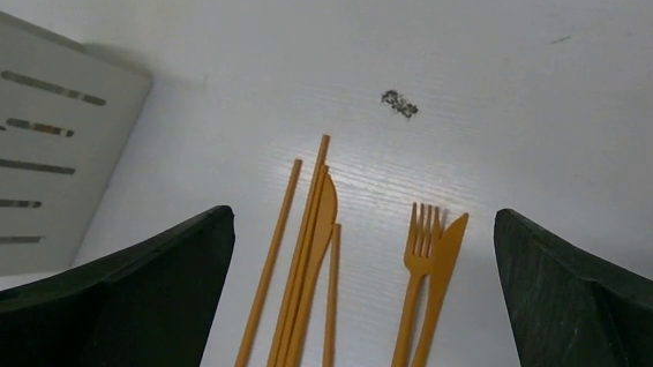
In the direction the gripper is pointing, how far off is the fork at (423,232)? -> roughly 78 mm
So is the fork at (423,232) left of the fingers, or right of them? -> right
